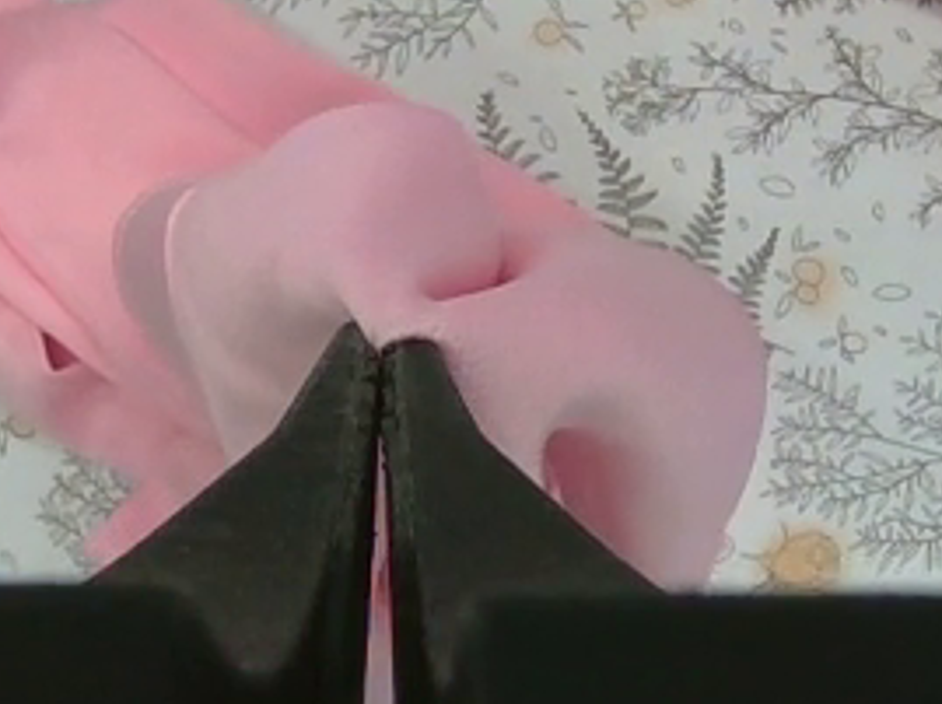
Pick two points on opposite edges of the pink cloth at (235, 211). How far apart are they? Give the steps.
Physical size ≈ 13.7 cm
Edges: (79, 449), (331, 66)
Size in the image = √((331 − 79)² + (449 − 66)²) = 458 px
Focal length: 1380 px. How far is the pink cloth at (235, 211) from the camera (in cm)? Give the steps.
Distance from the camera = focal length × physical size / size in the image = 1380 × 13.7 / 458 = 41.3 cm
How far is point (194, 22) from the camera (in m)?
0.421
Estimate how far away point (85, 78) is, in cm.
41.4
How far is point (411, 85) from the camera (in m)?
0.428
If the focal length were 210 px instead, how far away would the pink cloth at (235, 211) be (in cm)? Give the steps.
Distance from the camera = focal length × physical size / size in the image = 210 × 13.7 / 458 = 6.3 cm
